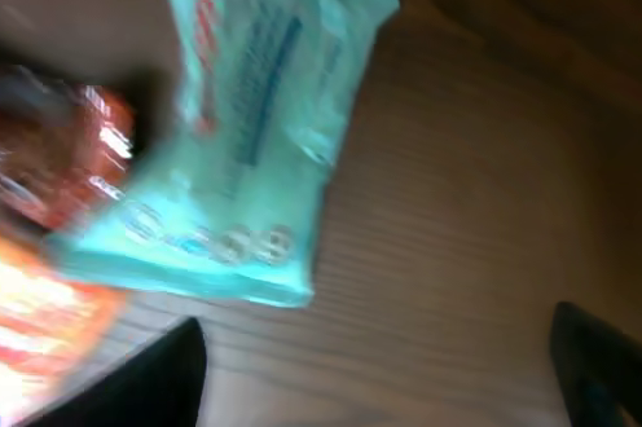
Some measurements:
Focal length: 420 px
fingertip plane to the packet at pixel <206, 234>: 2.1 inches
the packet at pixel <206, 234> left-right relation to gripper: left
